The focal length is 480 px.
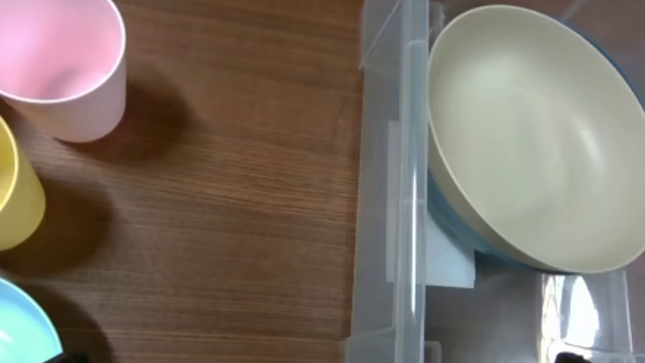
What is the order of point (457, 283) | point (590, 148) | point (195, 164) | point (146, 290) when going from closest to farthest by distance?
point (146, 290), point (195, 164), point (457, 283), point (590, 148)

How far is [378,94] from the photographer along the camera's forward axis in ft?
1.082

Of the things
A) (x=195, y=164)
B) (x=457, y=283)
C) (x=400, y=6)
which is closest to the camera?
(x=400, y=6)

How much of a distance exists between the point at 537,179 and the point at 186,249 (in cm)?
26.7

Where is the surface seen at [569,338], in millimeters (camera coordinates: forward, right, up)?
(360, 192, -122)

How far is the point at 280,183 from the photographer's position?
1.104 feet

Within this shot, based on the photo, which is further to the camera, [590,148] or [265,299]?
[590,148]

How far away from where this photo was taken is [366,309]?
289 mm

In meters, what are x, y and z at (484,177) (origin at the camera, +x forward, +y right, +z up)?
(0.358, 0.122, 0.002)

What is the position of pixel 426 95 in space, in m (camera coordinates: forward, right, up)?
(0.229, 0.049, 0.041)

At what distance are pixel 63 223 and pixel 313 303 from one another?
167 mm

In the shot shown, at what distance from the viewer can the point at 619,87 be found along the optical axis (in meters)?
0.368

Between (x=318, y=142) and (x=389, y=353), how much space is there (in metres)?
0.183

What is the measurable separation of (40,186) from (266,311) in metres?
0.159

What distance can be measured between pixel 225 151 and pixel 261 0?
0.127 meters

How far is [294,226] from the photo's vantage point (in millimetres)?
331

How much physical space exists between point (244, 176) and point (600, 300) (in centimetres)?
30.0

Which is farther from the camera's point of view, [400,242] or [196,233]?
[196,233]

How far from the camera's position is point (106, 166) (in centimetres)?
31.0

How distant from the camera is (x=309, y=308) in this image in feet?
1.040

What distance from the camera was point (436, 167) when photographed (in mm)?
303

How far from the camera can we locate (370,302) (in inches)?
11.05

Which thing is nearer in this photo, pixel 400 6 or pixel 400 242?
pixel 400 242
